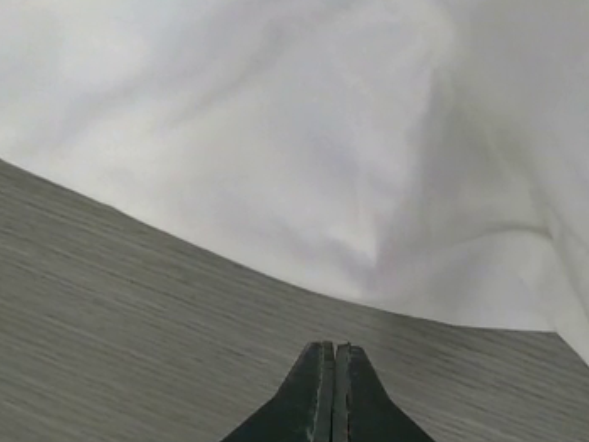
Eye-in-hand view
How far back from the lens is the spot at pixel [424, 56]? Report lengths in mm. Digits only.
164
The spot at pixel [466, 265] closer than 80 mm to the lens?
No.
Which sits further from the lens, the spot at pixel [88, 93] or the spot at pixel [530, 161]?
spot at pixel [88, 93]
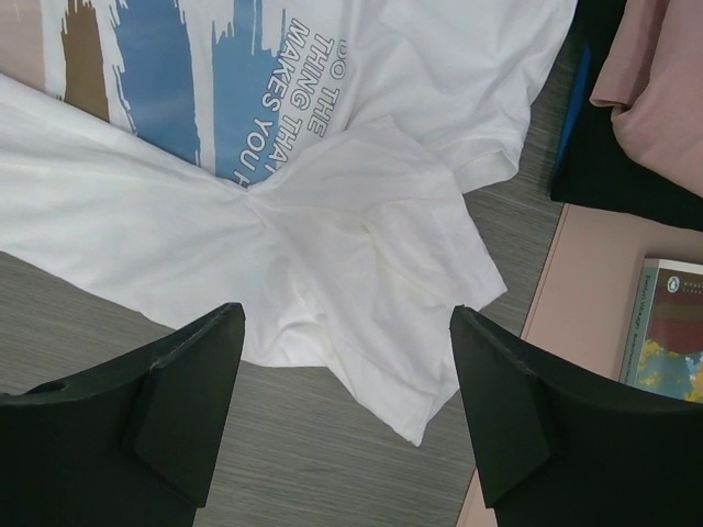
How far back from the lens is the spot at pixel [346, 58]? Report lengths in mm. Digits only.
276
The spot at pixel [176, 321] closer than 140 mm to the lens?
No.
